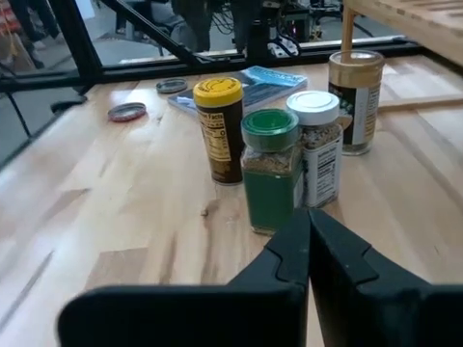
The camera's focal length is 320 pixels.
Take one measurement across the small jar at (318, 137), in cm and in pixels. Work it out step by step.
Physical size ≈ 10.8 cm
Edge pixels: (310, 91), (330, 201)
Size in the image = √((330 − 310)² + (201 − 91)²) = 112 px
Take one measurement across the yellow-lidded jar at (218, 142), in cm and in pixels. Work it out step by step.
Physical size ≈ 11.2 cm
Edge pixels: (217, 77), (219, 182)
Size in the image = √((219 − 217)² + (182 − 77)²) = 105 px
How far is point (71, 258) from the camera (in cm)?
27.7
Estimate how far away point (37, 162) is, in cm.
41.6
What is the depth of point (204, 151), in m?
0.411
